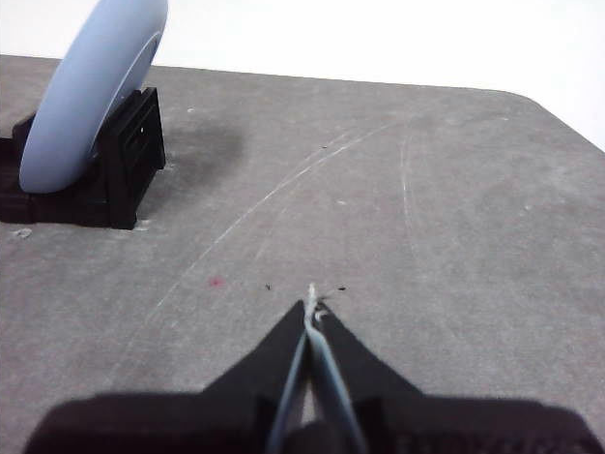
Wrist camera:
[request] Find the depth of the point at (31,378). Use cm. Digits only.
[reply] 23.5
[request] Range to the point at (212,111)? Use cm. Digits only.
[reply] 57.6
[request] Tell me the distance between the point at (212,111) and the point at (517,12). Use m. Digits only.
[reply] 0.510
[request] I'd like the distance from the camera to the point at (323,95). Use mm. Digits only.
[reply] 672
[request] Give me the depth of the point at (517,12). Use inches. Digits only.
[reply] 27.1
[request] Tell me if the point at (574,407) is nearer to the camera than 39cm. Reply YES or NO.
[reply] YES
